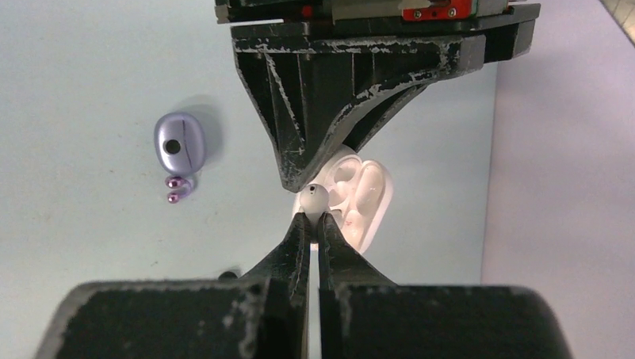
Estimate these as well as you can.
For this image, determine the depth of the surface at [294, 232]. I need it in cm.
Depth: 11.4 cm.

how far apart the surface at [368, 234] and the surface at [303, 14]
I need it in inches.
I'd say 4.4 in.

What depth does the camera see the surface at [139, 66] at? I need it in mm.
326 mm from the camera.

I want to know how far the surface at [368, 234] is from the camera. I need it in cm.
About 18.2 cm from the camera.

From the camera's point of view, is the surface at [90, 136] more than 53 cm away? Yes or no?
no

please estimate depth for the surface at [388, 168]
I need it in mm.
The depth is 479 mm.

